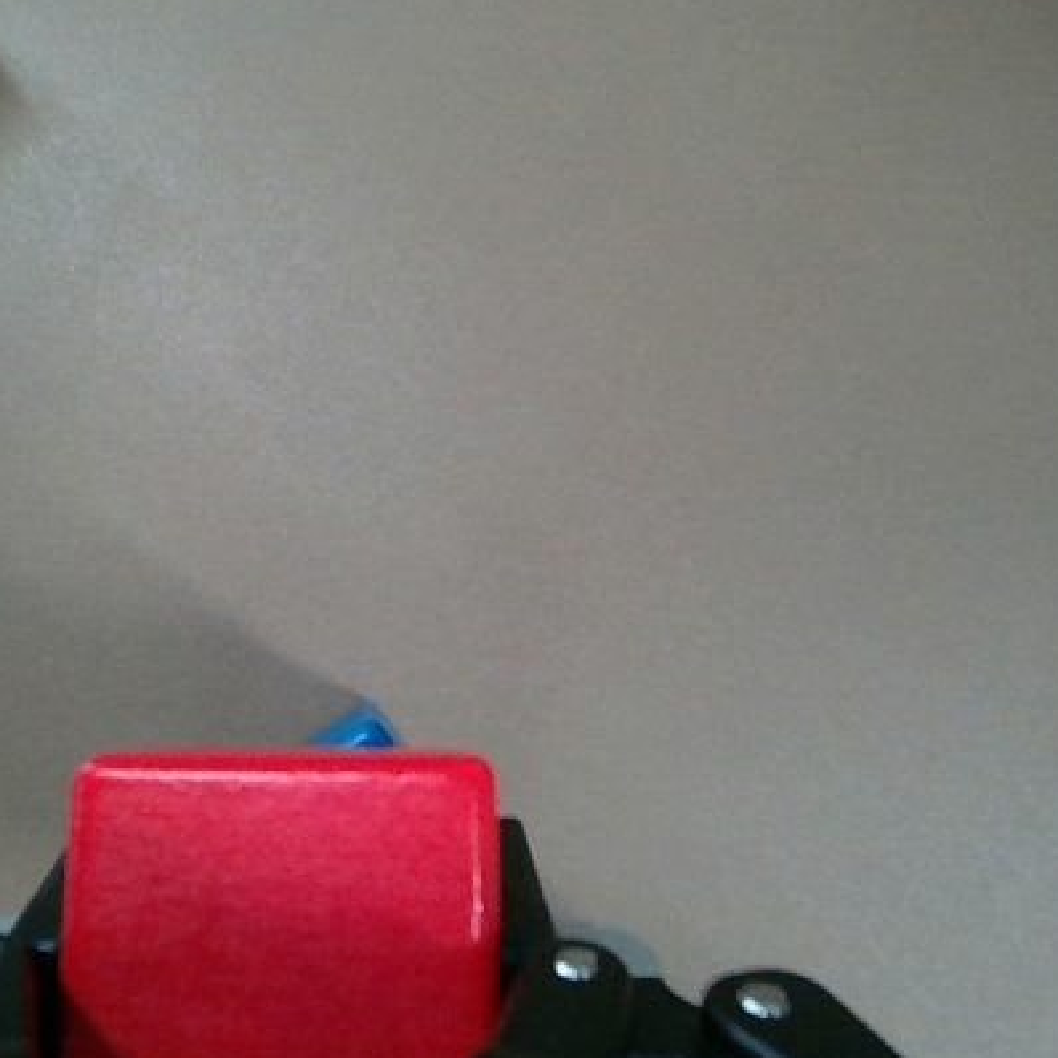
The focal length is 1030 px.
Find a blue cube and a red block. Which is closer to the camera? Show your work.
Blue cube: pixel (357, 729), depth: about 21.1 cm
Red block: pixel (280, 939), depth: about 12.1 cm
Depths: 12.1 < 21.1
Closer to the camera: red block
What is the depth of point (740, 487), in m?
0.23
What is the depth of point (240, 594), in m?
0.22
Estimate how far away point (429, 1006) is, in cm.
11.9
